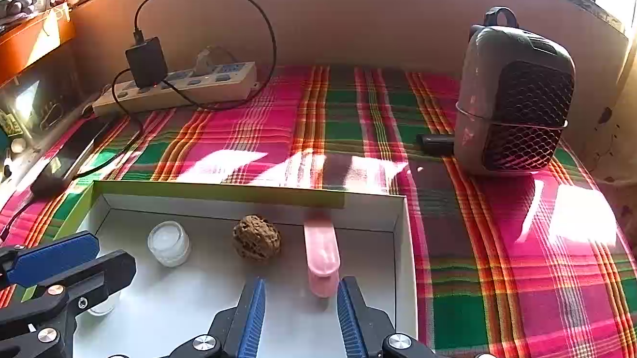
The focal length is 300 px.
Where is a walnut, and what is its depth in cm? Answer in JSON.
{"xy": [257, 237], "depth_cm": 16.8}
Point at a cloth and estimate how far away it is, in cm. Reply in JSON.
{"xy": [518, 250], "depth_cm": 17.7}
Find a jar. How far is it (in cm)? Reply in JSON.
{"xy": [168, 243], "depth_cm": 17.9}
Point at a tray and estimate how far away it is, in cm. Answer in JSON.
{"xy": [402, 274], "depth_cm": 15.8}
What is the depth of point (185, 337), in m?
0.155
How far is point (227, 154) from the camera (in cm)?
26.5
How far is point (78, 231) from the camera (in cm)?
18.9
